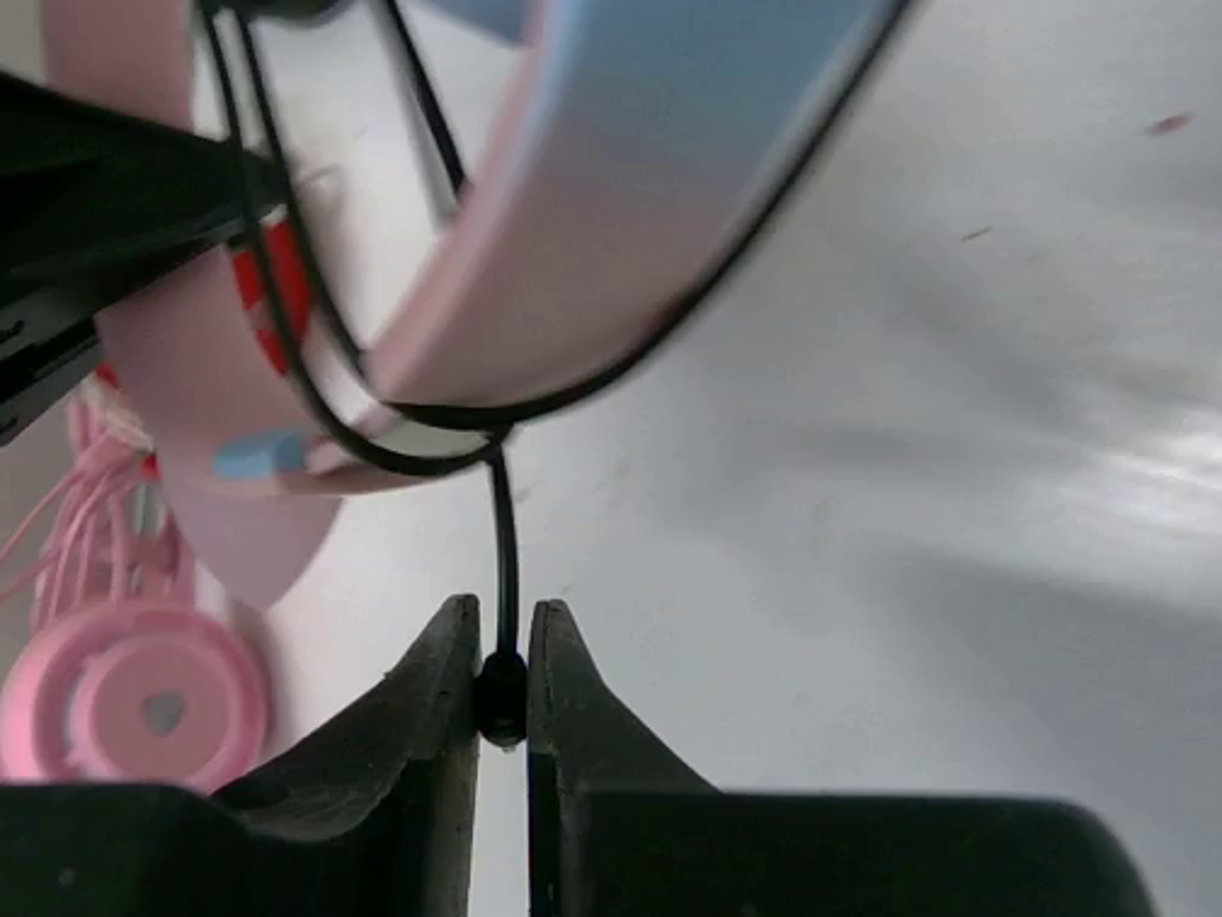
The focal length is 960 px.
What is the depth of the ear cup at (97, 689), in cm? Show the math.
Actual size ≈ 10.2 cm
Edges: (5, 684), (269, 701)
Size in the image = √((269 - 5)² + (701 - 684)²) = 265 px
Distance = focal length × actual size / size in the image = 960 × 10.2 / 265 = 37.0 cm
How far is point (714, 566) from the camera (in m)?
0.253
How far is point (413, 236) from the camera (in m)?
0.341
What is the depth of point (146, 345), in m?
0.185
